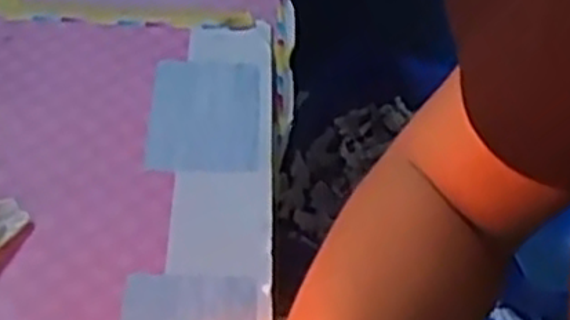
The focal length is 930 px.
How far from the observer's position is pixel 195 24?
26.46 inches

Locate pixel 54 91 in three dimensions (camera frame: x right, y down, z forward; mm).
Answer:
(-148, -44, 599)

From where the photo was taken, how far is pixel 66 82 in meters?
0.608

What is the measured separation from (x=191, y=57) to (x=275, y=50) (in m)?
0.062

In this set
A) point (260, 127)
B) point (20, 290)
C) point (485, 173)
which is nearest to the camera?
point (485, 173)

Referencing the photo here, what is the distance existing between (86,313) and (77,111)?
0.528 feet

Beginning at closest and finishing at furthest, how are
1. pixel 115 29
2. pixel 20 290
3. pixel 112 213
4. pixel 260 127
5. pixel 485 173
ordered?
pixel 485 173 → pixel 20 290 → pixel 112 213 → pixel 260 127 → pixel 115 29

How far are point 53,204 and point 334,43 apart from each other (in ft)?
2.519

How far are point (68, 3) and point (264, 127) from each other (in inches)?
7.08

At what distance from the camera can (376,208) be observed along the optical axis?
1.280 ft

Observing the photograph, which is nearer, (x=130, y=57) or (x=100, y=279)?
(x=100, y=279)

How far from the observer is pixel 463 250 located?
0.378 metres

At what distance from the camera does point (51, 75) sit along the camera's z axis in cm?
61.4

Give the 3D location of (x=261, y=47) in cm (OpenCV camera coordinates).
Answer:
(-1.7, -7.9, 65.9)

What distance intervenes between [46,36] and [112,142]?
125 millimetres

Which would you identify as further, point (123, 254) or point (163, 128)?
point (163, 128)

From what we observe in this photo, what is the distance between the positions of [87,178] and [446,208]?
24.7cm

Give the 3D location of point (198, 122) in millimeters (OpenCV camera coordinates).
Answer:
(-55, -24, 588)

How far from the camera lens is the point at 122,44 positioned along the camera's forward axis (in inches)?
25.45

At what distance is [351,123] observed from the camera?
1.156m

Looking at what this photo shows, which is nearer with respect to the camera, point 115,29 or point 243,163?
point 243,163

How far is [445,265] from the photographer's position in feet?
1.210

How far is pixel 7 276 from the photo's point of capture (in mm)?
484
